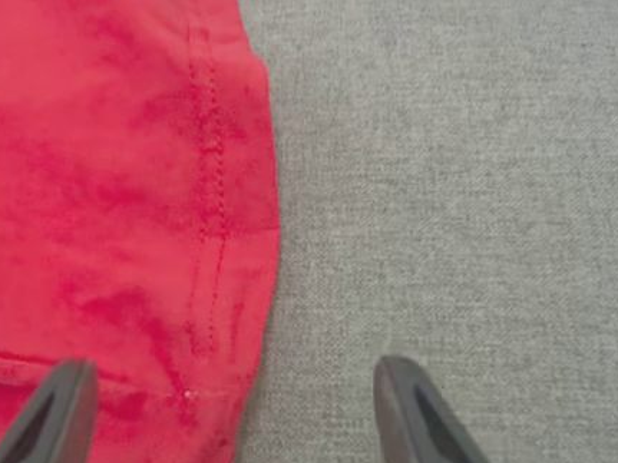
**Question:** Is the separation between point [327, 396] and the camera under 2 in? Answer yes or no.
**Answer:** No.

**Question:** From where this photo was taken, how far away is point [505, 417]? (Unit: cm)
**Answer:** 13.3 cm.

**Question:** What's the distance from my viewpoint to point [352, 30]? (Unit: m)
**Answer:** 0.207 m.

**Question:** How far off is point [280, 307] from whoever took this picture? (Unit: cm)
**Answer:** 14.8 cm.

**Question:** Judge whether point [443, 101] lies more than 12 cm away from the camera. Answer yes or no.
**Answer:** Yes.

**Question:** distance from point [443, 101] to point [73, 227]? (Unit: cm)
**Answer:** 9.6 cm.

